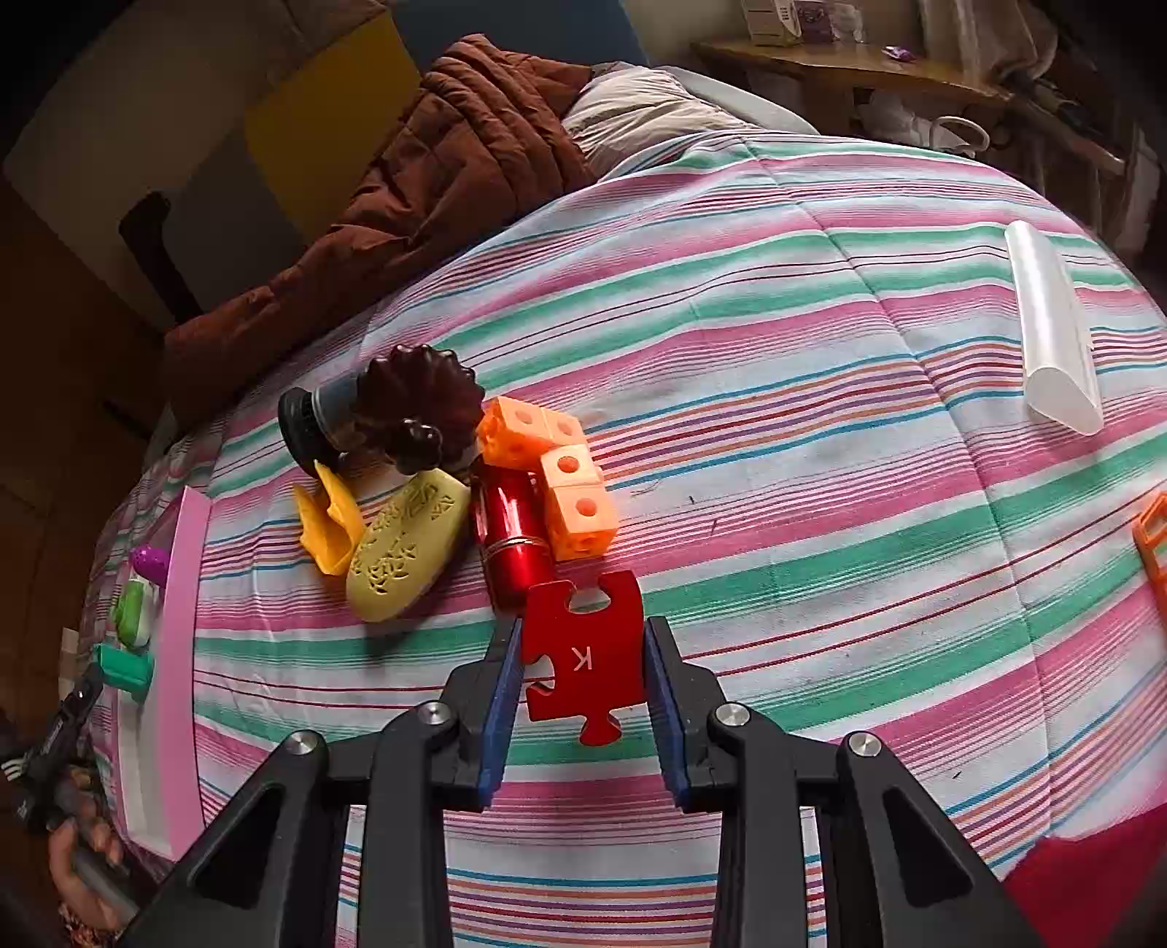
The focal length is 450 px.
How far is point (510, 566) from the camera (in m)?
0.15
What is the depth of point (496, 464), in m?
0.17
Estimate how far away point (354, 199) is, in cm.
32.4
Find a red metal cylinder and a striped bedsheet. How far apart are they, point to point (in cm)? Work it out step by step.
Red metal cylinder: pixel (508, 511), depth ≈ 16.3 cm
Striped bedsheet: pixel (775, 330), depth ≈ 18.3 cm
Difference across the image ≈ 14.4 cm
Depth difference = 18.3 - 16.3 = 2.0 cm
Total distance = √(difference across the image² + depth difference²) = √(14.4² + 2.0²) = 14.5 cm
